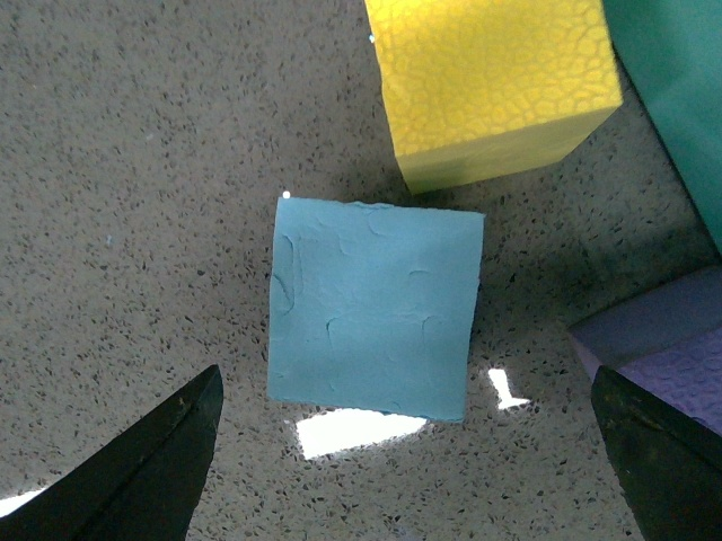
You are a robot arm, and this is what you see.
Operator: How far away from the viewer does the spot at pixel column 527, row 310 sit? Roughly is fine. Tell me briefly.
Robot: 17 cm from the camera.
Operator: Work out how much farther the spot at pixel column 524, row 289 lies from the camera than the spot at pixel column 138, row 445 does. Roughly is fine. Tell me briefly.
Robot: That's about 10 cm.
Operator: I need to know which is nearer the camera, the spot at pixel column 589, row 97 or the spot at pixel column 28, row 444. Tell me briefly.
Robot: It's the spot at pixel column 589, row 97.
Operator: How far away does the spot at pixel column 434, row 353 sit from the point where this was shot? Roughly is fine. Tell me briefly.
Robot: It's about 12 cm away.
Operator: Give me the range from the camera to the spot at pixel column 359, row 125. Roughly is fine. Tell me briefly.
Robot: It's about 18 cm away.
Operator: What's the spatial distance between the spot at pixel column 524, row 289 and the spot at pixel column 28, row 444? Roughly is fine. Tell me briefly.
Robot: About 24 cm, straight-line.
